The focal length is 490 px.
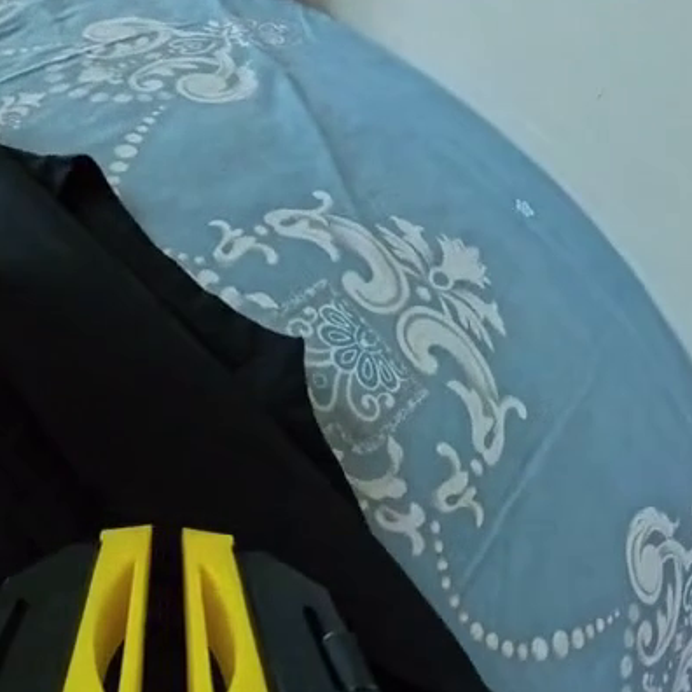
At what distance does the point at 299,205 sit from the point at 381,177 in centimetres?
16.3

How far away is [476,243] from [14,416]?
0.625 m

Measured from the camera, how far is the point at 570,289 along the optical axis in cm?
78.0

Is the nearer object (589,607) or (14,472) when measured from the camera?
(14,472)

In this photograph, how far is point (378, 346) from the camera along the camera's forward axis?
546 millimetres

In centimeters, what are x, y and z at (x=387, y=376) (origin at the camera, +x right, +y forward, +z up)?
(4.2, 52.9, -3.0)

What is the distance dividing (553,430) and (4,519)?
597 millimetres

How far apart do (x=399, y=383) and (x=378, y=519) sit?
152mm

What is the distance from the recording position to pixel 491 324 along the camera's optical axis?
64.6 centimetres

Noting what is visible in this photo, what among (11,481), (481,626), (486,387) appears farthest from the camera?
(486,387)

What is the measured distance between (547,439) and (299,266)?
0.345 meters

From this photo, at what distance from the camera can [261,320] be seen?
19.70 inches

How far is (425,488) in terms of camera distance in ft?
1.557

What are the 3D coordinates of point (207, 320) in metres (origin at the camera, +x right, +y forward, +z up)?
(-0.123, 0.446, 0.026)

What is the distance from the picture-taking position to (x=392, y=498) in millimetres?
452

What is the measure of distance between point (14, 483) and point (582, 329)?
0.756m

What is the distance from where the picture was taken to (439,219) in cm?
72.2

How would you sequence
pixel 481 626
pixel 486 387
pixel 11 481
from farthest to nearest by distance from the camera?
pixel 486 387 > pixel 481 626 > pixel 11 481

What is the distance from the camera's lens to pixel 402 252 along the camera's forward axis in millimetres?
646

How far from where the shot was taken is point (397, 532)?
1.425ft

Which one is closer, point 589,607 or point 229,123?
point 589,607

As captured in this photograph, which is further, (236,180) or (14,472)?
(236,180)

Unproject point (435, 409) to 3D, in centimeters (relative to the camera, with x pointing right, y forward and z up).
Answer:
(9.5, 53.3, -6.2)
